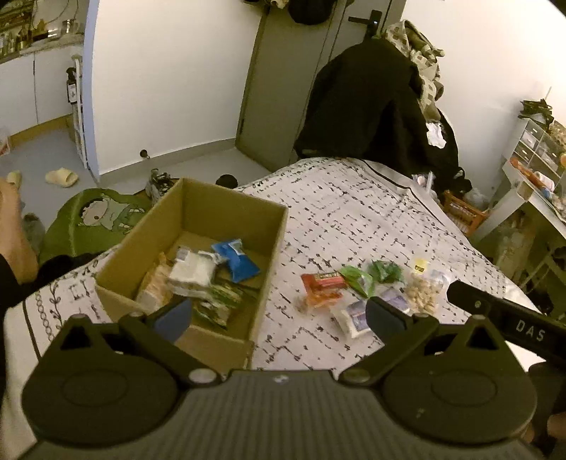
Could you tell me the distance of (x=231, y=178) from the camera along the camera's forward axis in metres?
1.30

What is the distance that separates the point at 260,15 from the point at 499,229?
5.165 feet

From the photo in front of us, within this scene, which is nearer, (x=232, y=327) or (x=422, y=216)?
(x=232, y=327)

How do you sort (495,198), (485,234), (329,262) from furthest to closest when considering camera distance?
(495,198) → (485,234) → (329,262)

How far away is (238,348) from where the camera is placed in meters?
0.20

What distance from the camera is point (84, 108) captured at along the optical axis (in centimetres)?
90.5

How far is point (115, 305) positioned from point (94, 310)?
0.11 meters

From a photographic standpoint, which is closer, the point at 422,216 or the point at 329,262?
the point at 329,262

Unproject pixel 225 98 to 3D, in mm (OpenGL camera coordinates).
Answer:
(-320, 804, -1369)

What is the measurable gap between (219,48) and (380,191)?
1.16m

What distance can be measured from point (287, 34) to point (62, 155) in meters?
1.53

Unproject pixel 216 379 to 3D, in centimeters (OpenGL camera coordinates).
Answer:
(-1.6, -3.6, -5.8)

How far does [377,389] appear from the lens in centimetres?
5.4

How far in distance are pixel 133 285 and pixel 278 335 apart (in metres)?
0.18

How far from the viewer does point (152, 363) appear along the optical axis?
0.195 feet

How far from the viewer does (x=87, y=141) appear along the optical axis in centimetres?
101.2

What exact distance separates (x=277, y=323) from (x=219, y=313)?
79 mm

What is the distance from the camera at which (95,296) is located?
27.4 cm

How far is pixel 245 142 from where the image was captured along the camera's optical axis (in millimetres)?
1598

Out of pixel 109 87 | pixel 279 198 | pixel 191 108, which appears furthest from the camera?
pixel 191 108

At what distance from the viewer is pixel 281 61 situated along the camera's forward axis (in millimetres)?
1198

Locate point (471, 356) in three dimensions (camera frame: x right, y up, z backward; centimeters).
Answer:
(5.5, -3.5, -5.6)

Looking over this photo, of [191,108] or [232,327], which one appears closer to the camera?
[232,327]
